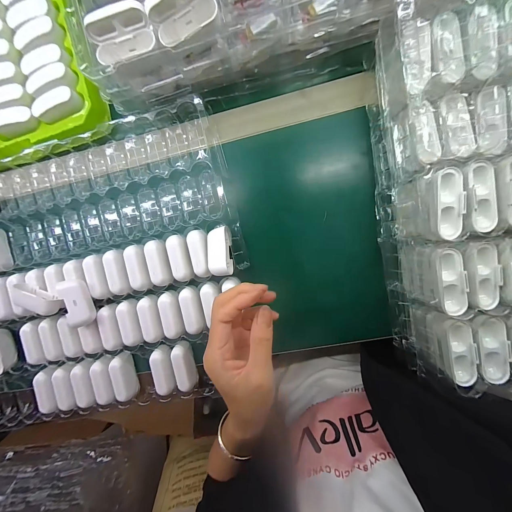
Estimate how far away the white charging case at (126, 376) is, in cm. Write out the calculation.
Opposite edges: (118, 354), (130, 400)
Real size ~ 6.8 cm
Apparent size = sqrt((130 - 118)**2 + (400 - 354)**2) = 48 px
Focal length ~ 240 px
Distance from the camera = focal length * real size / apparent size = 240 * 6.8 / 48 = 34.0 cm
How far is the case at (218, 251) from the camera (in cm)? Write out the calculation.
Opposite edges: (217, 227), (221, 276)
Real size ~ 6.3 cm
Apparent size = sqrt((221 - 217)**2 + (276 - 227)**2) = 49 px
Distance from the camera = focal length * real size / apparent size = 240 * 6.3 / 49 = 30.9 cm
